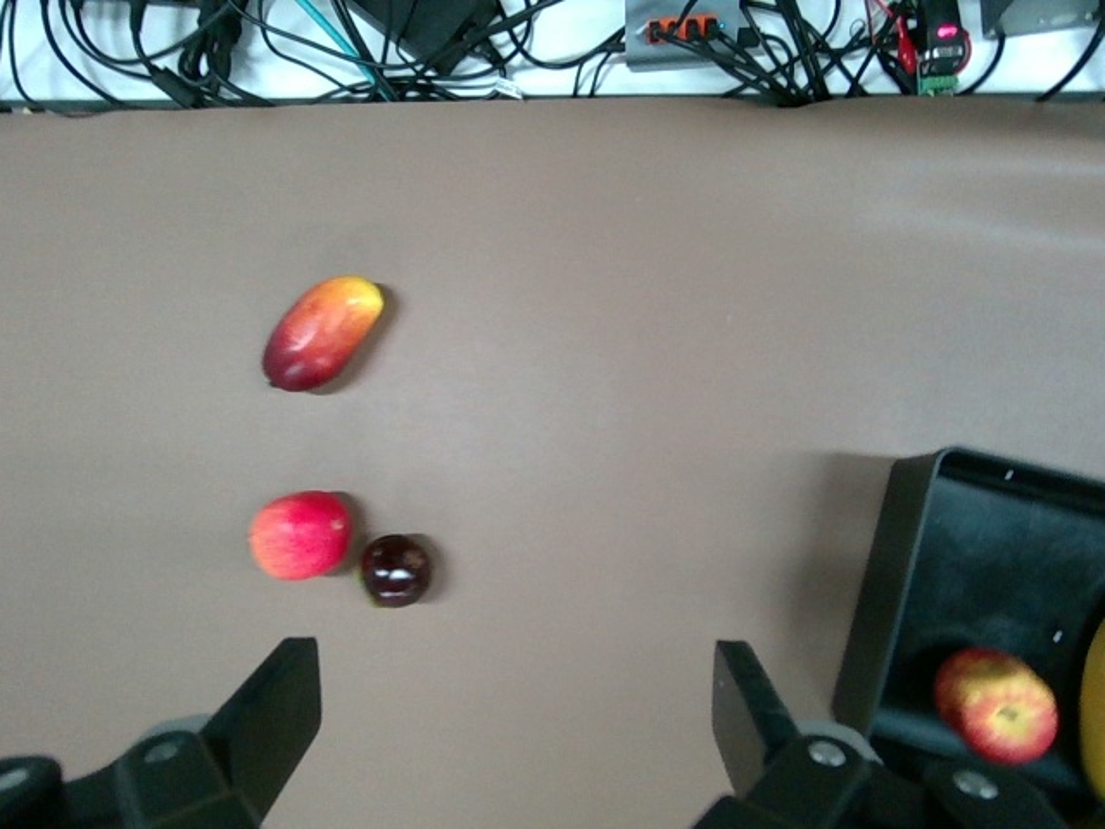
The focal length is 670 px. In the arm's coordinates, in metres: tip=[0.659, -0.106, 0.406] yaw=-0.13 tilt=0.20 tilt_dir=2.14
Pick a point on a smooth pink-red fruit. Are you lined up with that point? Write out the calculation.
Smooth pink-red fruit: pixel (301, 531)
Spot straight below the gripper: (611, 525)
Error right in the picture: about -0.247 m
Error up in the picture: about 0.002 m
Picture right, in the arm's axes = (cos(yaw), sin(yaw)) = (cos(-0.13), sin(-0.13)) = (0.992, -0.130)
Picture up, in the arm's axes = (-sin(yaw), cos(yaw)) = (0.130, 0.992)
Move = error right * picture right + error up * picture up = -0.247 * (0.992, -0.130) + 0.002 * (0.130, 0.992) = (-0.245, 0.034) m
New position = tip + move = (0.659, -0.106) + (-0.245, 0.034) = (0.414, -0.072) m
Distance to move = sqrt((-0.245)^2 + 0.034^2) = 0.247 m
Lined up (within 0.02 m)? 0.247 >= 0.02, so no
